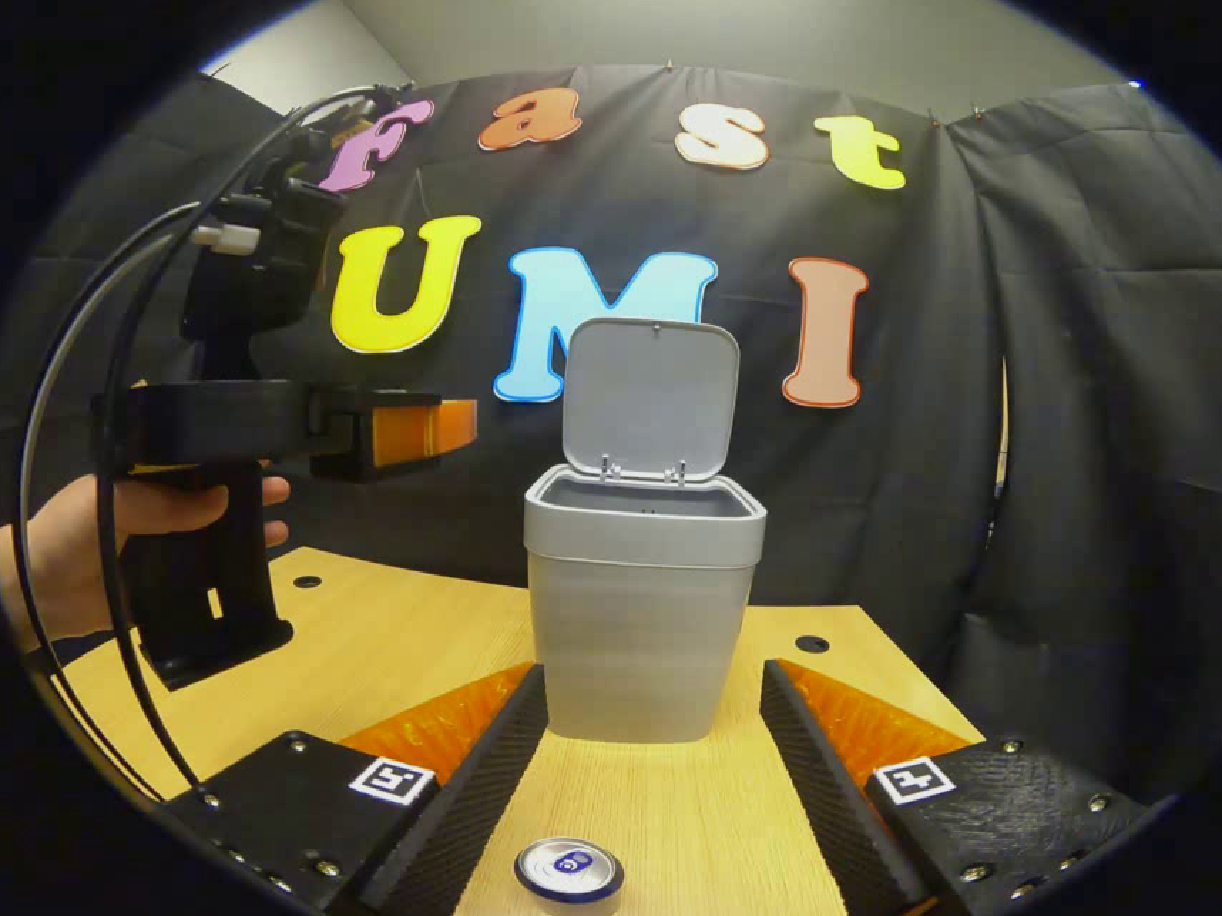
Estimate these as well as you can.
the lid at pixel (654, 366) - width - 190 millimetres
3D distance between the lid at pixel (654, 366) and the open-lidded bin at pixel (641, 523) - 235 millimetres
nearer to lens (the open-lidded bin / the lid at pixel (654, 366)) - the open-lidded bin
